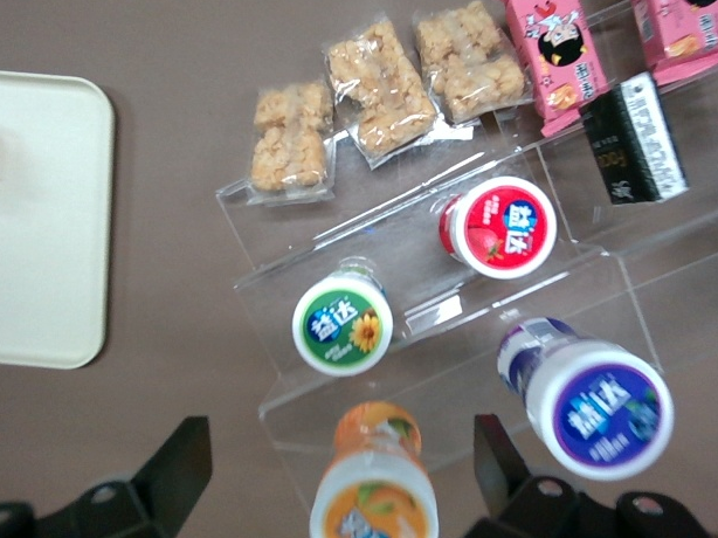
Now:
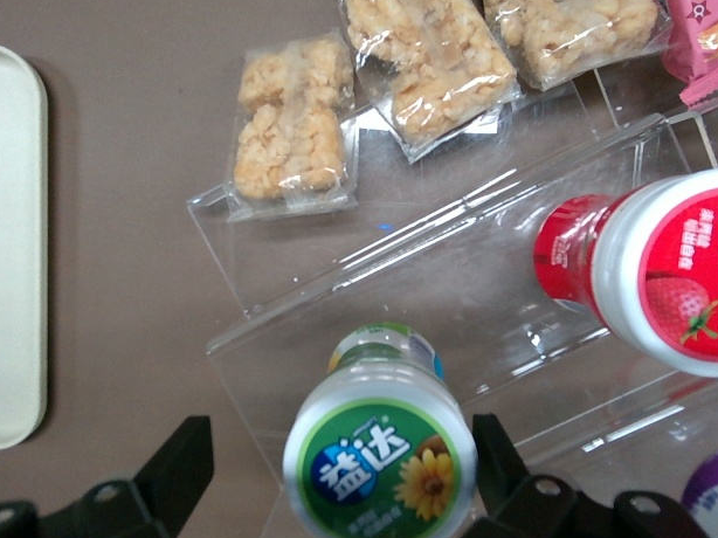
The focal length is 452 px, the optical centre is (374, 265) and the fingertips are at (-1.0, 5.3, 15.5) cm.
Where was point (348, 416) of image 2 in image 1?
[327, 296]
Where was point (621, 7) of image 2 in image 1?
[502, 75]
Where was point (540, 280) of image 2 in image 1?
[442, 242]
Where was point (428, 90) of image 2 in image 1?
[381, 122]
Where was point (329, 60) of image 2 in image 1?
[316, 98]
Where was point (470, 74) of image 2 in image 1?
[408, 112]
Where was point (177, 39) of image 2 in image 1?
[209, 76]
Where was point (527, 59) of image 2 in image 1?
[447, 103]
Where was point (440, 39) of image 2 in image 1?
[390, 88]
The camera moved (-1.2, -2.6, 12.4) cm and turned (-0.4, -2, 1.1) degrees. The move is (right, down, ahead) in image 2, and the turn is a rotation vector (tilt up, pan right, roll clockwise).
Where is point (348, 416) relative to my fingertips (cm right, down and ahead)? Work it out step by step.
In image 1: (327, 296)
Lens distortion: small
Without the rotation = (327, 296) rotated by (0.4, 2, -1.1) degrees = (343, 293)
Disparity in y = 293 - 416 = -123 px
Pixels from centre = 293 - 265 = 28 px
Depth = (focal length * move down - pixels from centre * move ahead) / disparity = (452 * (-2.6) - 28 * 12.4) / (-123) = (-1175.2 - 347.2) / (-123) = -1522.4 / (-123) = 12.4 cm
Right of the camera = (x - centre x) * depth / focal length = (348 - 374) * 12.4 / 452 = -0.7 cm
Down from the camera = (y - centre y) * depth / focal length = (416 - 265) * 12.4 / 452 = 4.1 cm
From the fingertips = (right, down, depth) - fingertips = (-0.7, 4.1, 12.4) - (-1.0, 5.3, 15.5) = (0.3, -1.2, -3.1) cm
Between the fingers? maybe
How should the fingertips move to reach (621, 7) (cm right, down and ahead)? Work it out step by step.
In image 1: (502, 75)
Lens distortion: small
Without the rotation = (502, 75) rotated by (0.4, 2, -1.1) degrees = (516, 67)
Disparity in x = 516 - 621 = -105 px
Pixels from centre = 516 - 374 = 142 px
Depth = (focal length * move right - pixels from centre * move ahead) / disparity = (452 * (-1.2) - 142 * 12.4) / (-105) = (-542.4 - 1760.8) / (-105) = -2303.2 / (-105) = 21.9 cm
Right of the camera: about 12.1 cm
Down from the camera: about -12.7 cm
From the fingertips = (right, down, depth) - fingertips = (12.1, -12.7, 21.9) - (-1.0, 5.3, 15.5) = (13.1, -18.0, 6.4) cm
Between the fingers? no
